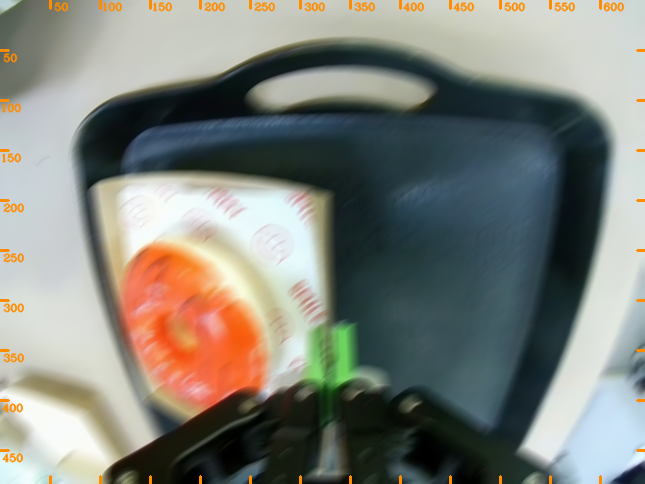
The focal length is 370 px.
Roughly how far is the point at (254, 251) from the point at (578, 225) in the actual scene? It comes to 17.5 cm.
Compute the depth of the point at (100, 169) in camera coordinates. Roughly 17.4 cm.
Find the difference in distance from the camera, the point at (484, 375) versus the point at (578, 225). The gap is 6.1 cm.
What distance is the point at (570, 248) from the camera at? I'd say 17.9 cm.
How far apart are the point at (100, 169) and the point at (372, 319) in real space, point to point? That's roughly 18.1 cm.
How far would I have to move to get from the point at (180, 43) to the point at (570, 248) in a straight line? I get 24.6 cm.
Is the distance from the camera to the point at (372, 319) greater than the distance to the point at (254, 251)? Yes
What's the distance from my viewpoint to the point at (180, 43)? I'd say 16.4 cm.
